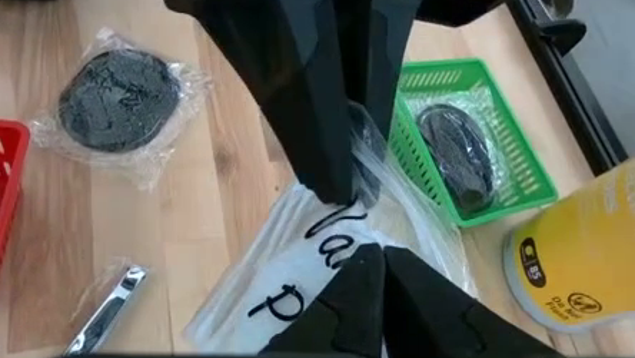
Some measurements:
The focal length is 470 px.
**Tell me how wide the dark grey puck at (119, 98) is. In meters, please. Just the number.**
0.074

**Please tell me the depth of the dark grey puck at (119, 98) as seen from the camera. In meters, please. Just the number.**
0.352

